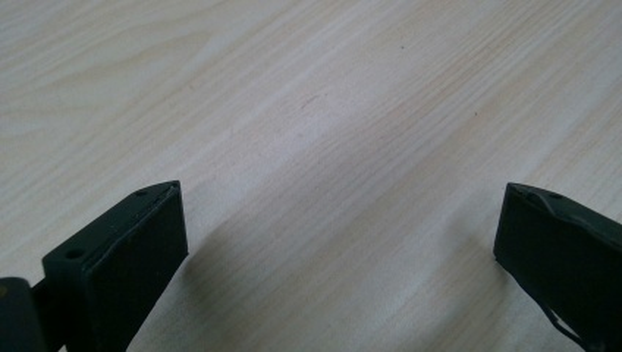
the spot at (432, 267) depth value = 9.8 cm
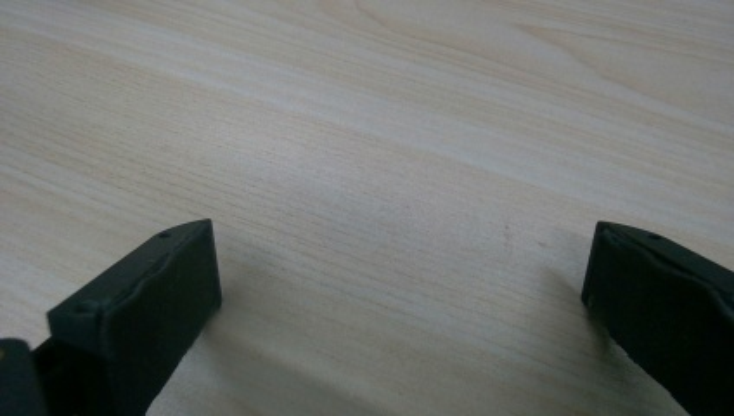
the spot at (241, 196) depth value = 11.2 cm
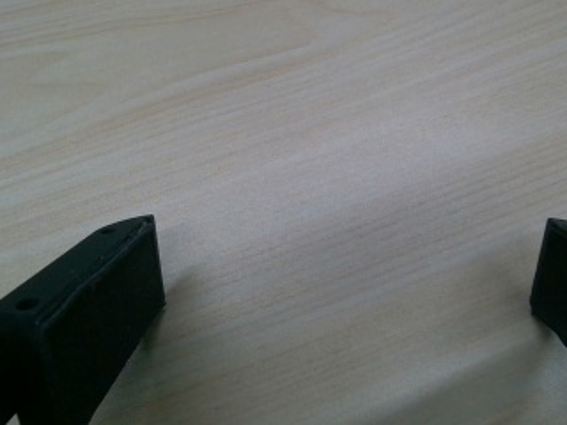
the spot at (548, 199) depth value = 10.8 cm
